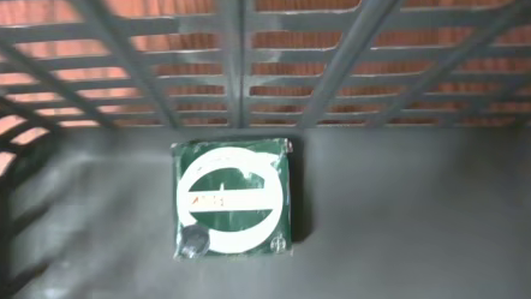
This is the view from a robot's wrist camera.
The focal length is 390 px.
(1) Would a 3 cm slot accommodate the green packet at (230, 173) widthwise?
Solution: No.
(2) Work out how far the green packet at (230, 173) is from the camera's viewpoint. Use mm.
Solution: 216 mm.
